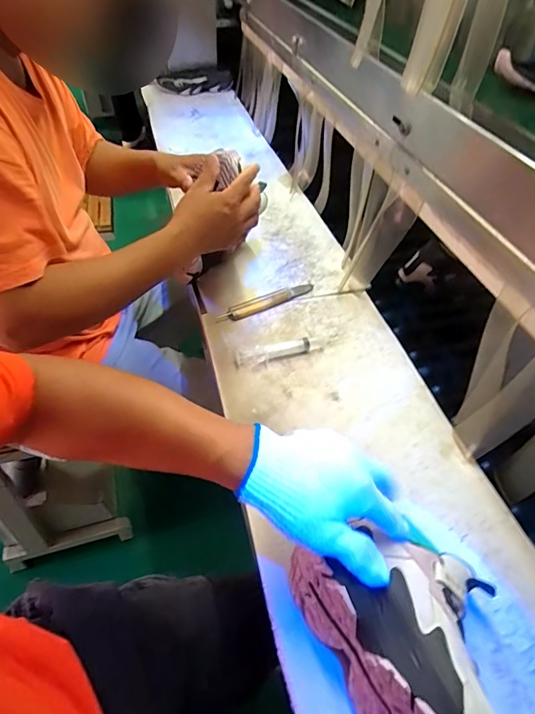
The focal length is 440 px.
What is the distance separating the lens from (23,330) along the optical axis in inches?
21.18

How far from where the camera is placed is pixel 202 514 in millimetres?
1210

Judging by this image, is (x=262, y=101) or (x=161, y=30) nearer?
(x=161, y=30)

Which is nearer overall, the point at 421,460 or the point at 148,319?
the point at 421,460

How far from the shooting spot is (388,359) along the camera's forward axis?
68.9 centimetres

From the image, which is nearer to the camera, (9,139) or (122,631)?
(9,139)

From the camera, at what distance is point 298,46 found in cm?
94.7

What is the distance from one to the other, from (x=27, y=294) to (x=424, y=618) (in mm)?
518

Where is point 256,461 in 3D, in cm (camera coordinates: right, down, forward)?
(-0.9, 8.9, 38.3)

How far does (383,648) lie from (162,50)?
0.580 m

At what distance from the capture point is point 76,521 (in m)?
1.114

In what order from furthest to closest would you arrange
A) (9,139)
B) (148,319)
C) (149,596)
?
1. (148,319)
2. (149,596)
3. (9,139)

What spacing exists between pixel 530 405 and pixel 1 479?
894 mm

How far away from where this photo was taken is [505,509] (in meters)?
0.528

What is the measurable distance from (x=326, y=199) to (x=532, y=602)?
0.843m

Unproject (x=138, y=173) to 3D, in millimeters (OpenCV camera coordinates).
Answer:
(-220, -314, 758)

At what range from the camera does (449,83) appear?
57.0 centimetres

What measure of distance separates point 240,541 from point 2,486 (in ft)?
2.007

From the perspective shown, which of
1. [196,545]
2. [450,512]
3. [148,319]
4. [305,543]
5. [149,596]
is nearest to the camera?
[305,543]

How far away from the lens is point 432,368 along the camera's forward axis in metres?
0.728

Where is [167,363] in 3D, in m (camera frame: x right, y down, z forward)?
(-0.196, 0.012, 0.886)

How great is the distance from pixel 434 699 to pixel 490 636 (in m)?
0.146

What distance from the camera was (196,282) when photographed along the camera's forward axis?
80.3 centimetres
